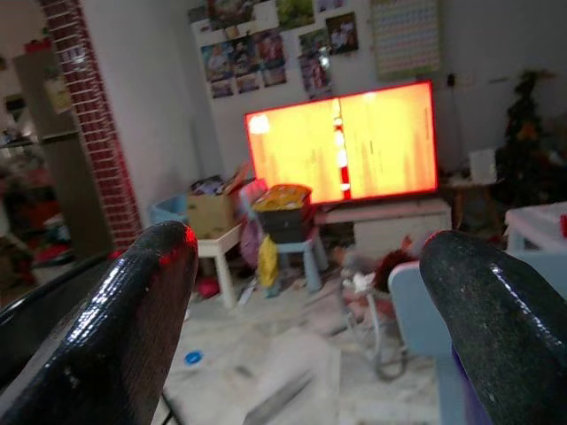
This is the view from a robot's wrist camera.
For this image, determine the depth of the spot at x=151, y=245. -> Roughly 7.6 cm from the viewpoint.
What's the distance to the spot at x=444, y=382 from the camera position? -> About 73.8 cm.
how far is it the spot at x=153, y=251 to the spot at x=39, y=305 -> It's about 80.1 cm.
